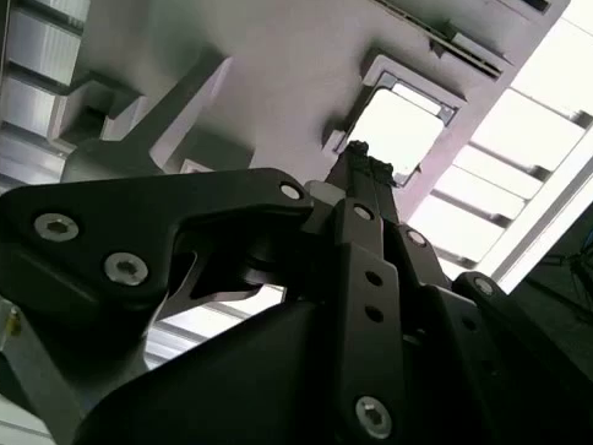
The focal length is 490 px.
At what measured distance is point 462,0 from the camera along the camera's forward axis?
0.238m

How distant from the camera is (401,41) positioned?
0.825 ft

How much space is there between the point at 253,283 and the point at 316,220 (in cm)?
2.2

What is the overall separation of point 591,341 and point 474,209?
1470 millimetres

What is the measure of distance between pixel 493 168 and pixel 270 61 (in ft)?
0.492

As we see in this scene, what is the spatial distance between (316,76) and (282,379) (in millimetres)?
220

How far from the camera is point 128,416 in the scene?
0.189 ft

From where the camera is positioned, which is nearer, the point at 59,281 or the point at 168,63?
the point at 59,281

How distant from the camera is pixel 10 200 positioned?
0.250 ft

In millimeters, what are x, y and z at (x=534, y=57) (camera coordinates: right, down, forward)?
(130, -90, 256)

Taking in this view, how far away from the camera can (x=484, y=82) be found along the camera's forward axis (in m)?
0.259

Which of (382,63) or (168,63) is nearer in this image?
(382,63)

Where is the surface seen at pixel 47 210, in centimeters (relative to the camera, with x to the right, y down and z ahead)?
(-3.9, -0.2, 7.8)

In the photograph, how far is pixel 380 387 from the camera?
69 mm

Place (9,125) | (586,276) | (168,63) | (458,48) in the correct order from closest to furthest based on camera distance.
1. (458,48)
2. (168,63)
3. (9,125)
4. (586,276)

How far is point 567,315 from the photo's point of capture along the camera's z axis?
142.4 centimetres

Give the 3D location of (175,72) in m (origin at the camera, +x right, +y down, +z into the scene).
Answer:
(-0.067, -0.083, 0.272)

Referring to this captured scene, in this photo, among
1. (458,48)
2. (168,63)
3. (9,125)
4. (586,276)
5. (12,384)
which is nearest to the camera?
(12,384)

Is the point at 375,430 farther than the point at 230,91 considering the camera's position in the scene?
No

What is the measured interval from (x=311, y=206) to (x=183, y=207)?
3.4cm

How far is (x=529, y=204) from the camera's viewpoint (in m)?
0.306

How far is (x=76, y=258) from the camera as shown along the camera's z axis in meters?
0.072

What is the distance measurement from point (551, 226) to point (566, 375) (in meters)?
0.247
